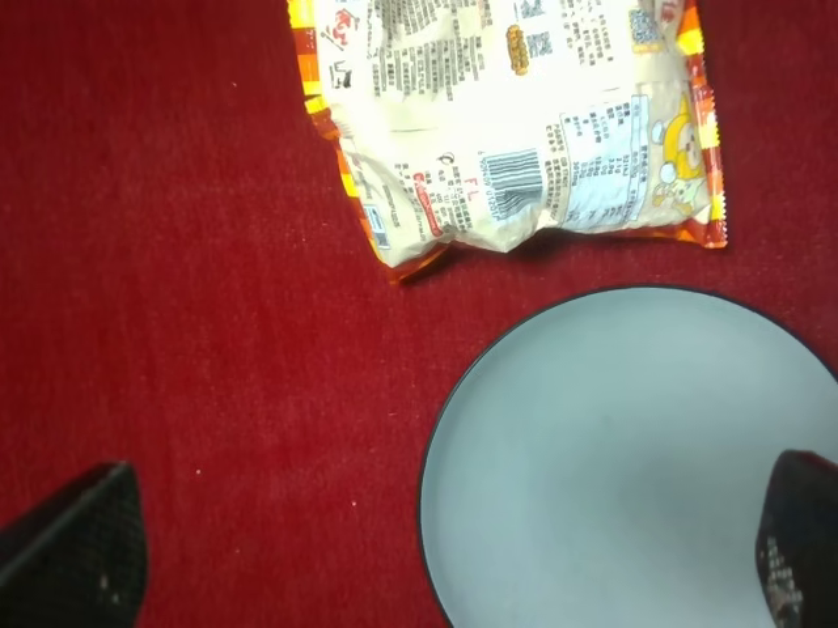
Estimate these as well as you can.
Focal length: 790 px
1. Lateral offset, tool tip to the bag at (525, 118)?
right: 42 mm
2. How far forward, along the gripper's axis, is the bag at (525, 118) from the tips of the jaws?
254 mm
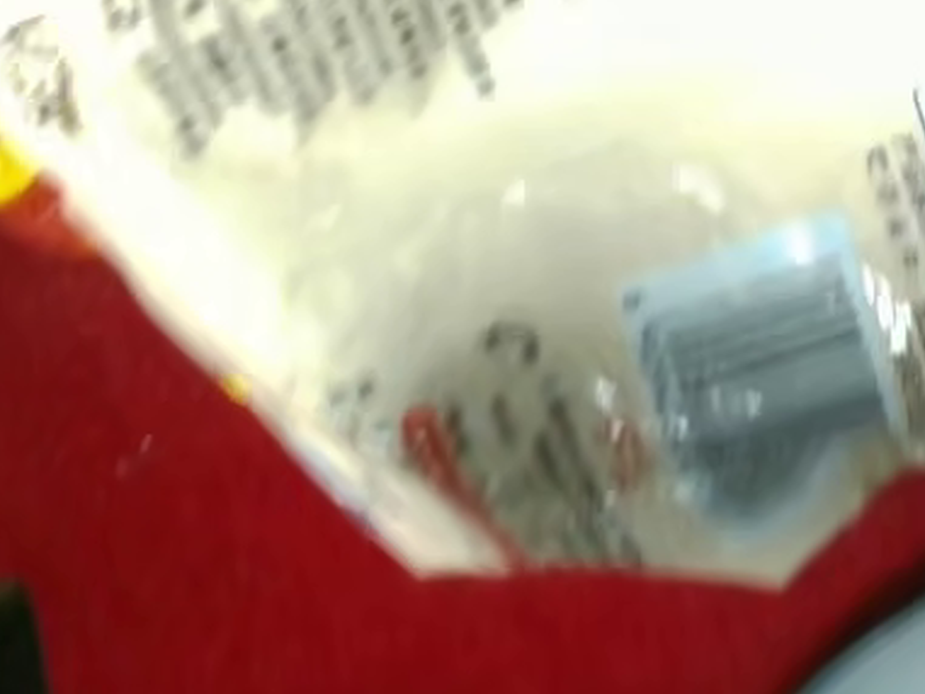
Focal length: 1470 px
3. How far forward, along the gripper's axis, is the bag at (627, 78) from the tips of the jaws?
62 mm
